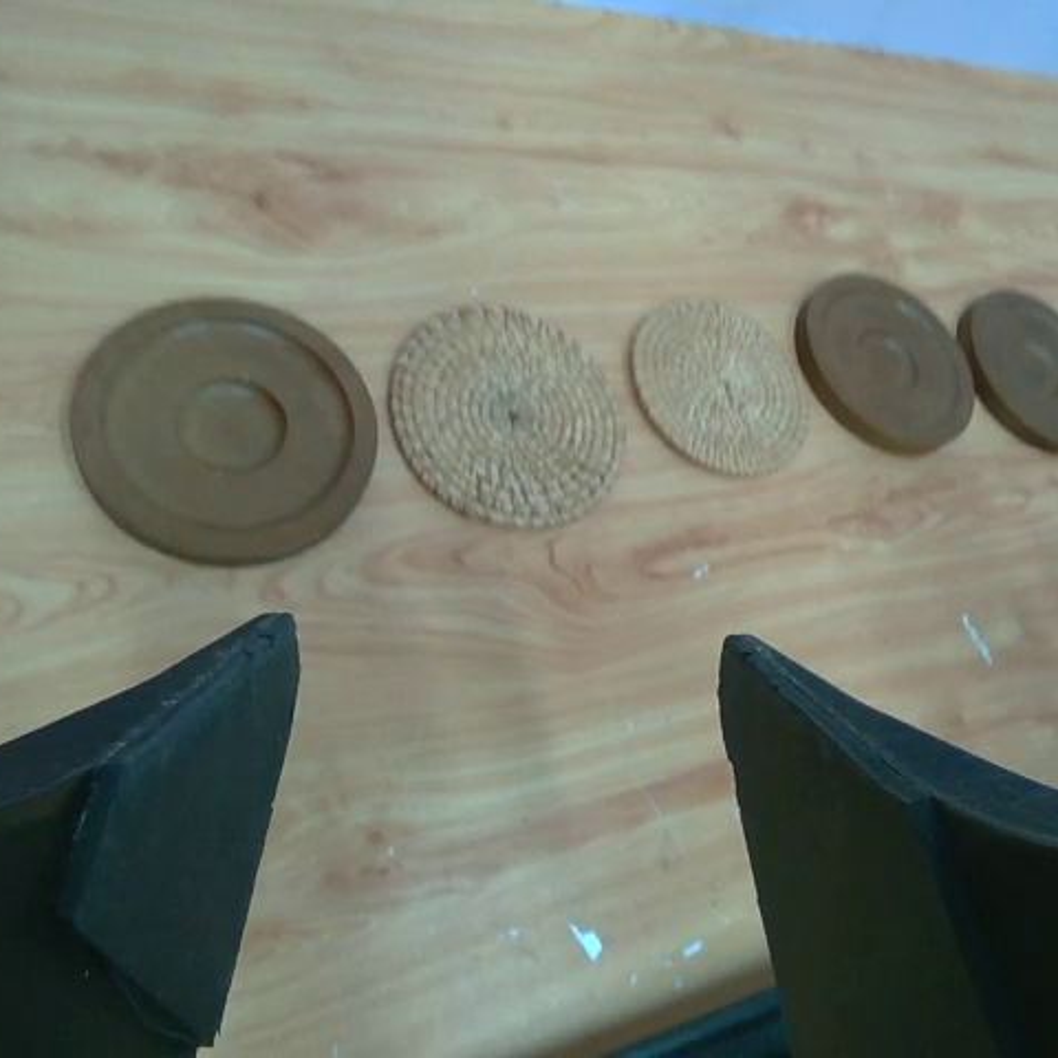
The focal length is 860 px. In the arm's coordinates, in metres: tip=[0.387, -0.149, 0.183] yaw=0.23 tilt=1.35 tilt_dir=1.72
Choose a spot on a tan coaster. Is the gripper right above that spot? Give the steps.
Tan coaster: pixel (508, 424)
Going straight down, the gripper lands at: (346, 799)
Gap right in the picture ≈ 0.050 m
Gap up in the picture ≈ 0.158 m
Picture right, in the arm's axes = (cos(yaw), sin(yaw)) = (cos(0.23), sin(0.23)) = (0.974, 0.228)
Picture up, in the arm's axes = (-sin(yaw), cos(yaw)) = (-0.228, 0.974)
Move = gap right × picture right + gap up × picture up = 0.050 × (0.974, 0.228) + 0.158 × (-0.228, 0.974) = (0.013, 0.165) m
Goal = tip + move = (0.387, -0.149) + (0.013, 0.165) = (0.400, 0.016) m
Length of the move = √(0.013² + 0.165²) = 0.166 m
Lined up (within 0.02 m)? 0.166 ≥ 0.02, so no
